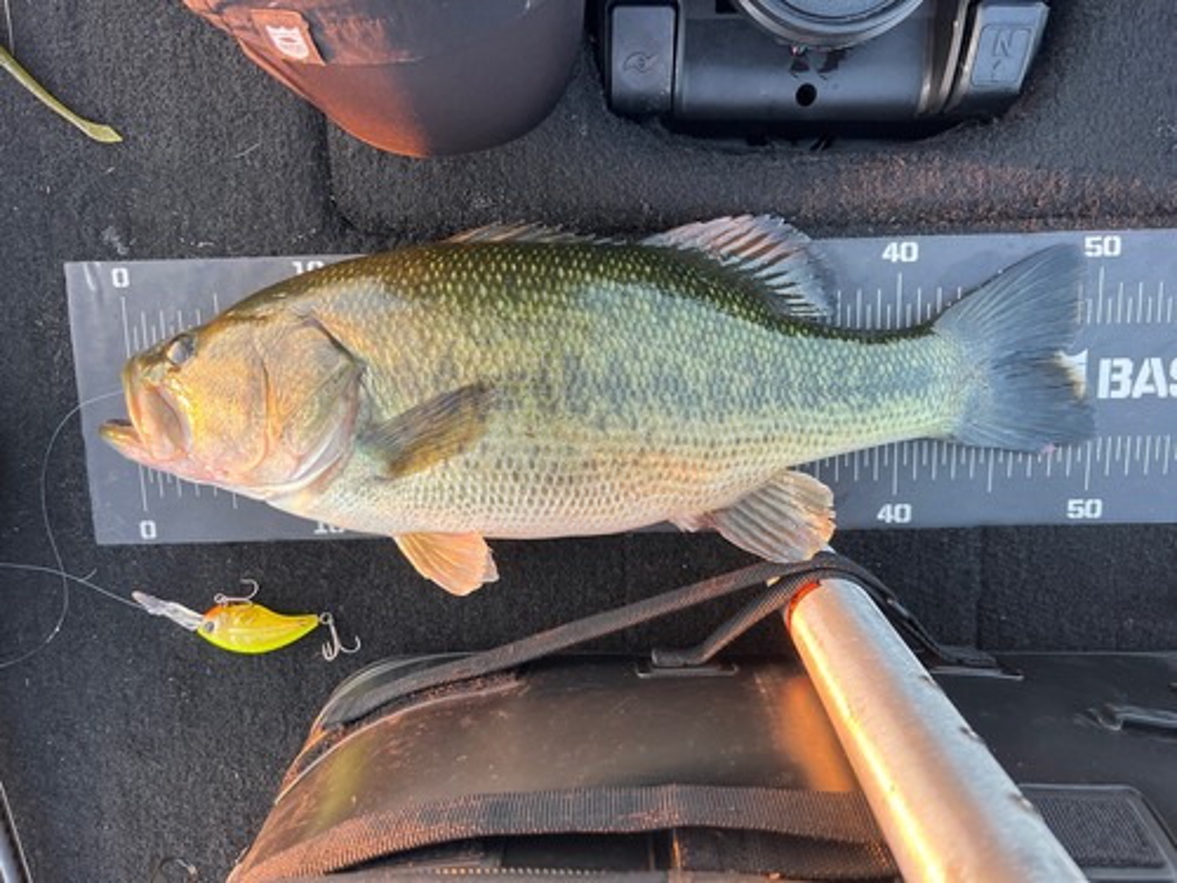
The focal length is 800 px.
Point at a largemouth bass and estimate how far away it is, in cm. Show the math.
Position in the image: (589, 387)
Endpoints: (102, 429), (1069, 366)
Apparent span = √((1069 - 102)² + (429 - 366)²) = 969 px
Physical span ≈ 45.7 cm
Depth = focal length × physical span / apparent span = 800 × 45.7 / 969 = 37.7 cm
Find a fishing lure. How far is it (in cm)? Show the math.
Position in the image: (245, 625)
Endpoints: (133, 596), (358, 641)
Apparent span = √((358 - 133)² + (641 - 596)²) = 229 px
Physical span ≈ 13.7 cm
Depth = focal length × physical span / apparent span = 800 × 13.7 / 229 = 47.9 cm
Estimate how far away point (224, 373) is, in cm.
36.6
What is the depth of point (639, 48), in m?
0.42
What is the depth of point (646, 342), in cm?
37.9
